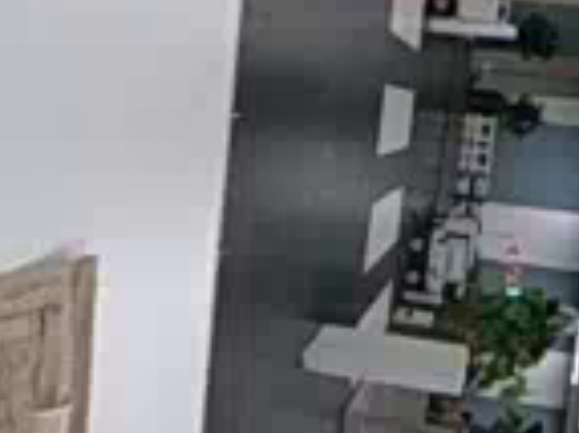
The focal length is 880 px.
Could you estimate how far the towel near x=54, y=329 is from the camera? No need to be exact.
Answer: Roughly 15 inches from the viewpoint.
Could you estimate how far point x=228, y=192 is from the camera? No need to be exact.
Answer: Roughly 130 inches from the viewpoint.
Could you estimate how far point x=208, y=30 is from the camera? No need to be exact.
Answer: Roughly 21 inches from the viewpoint.
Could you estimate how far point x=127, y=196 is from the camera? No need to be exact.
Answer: Roughly 18 inches from the viewpoint.
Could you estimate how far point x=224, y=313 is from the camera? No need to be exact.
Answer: Roughly 135 inches from the viewpoint.
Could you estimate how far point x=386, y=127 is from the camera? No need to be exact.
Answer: Roughly 275 inches from the viewpoint.
